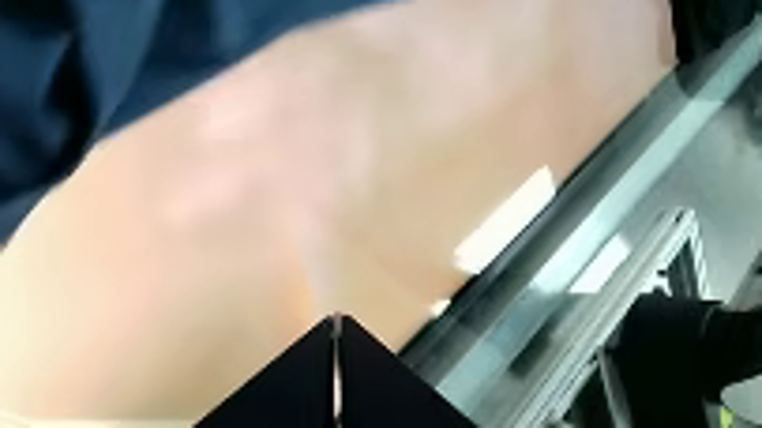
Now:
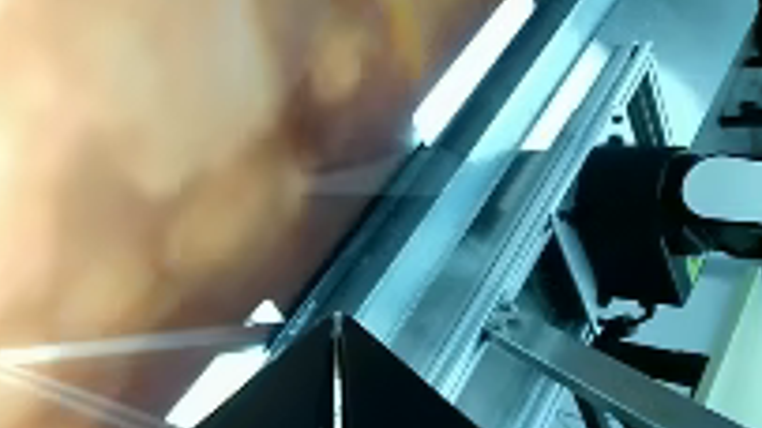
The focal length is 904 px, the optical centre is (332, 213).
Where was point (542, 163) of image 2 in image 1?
[591, 303]
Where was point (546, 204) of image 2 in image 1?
[594, 338]
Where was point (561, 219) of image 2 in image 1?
[606, 354]
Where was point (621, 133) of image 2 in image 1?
[664, 287]
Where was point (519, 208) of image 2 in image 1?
[569, 339]
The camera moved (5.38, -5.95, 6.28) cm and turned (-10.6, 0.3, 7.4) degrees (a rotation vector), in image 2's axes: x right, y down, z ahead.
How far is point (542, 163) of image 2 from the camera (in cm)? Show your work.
Match in image 1: (591, 303)
Lens distortion: small
With the camera's turn undone = (591, 303) rotated by (10.6, -0.3, -7.4) degrees = (585, 102)
Parallax in y = 102 - 163 = -61 px
Pixels from centre = 102 - 213 = -111 px
Depth = (focal length * move down - pixels from centre * move ahead) / parallax = (904 * (-5.95) - (-111) * 6.28) / (-61) = (-5378.8 - (-697.08)) / (-61) = -4681.72 / (-61) = 76.7 cm
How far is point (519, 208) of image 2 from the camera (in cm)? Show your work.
Match in image 1: (569, 339)
Lens distortion: small
With the camera's turn undone = (569, 339) rotated by (10.6, -0.3, -7.4) degrees = (566, 140)
Parallax in y = 140 - 208 = -68 px
Pixels from centre = 140 - 213 = -73 px
Depth = (focal length * move down - pixels from centre * move ahead) / parallax = (904 * (-5.95) - (-73) * 6.28) / (-68) = (-5378.8 - (-458.44)) / (-68) = -4920.36 / (-68) = 72.4 cm
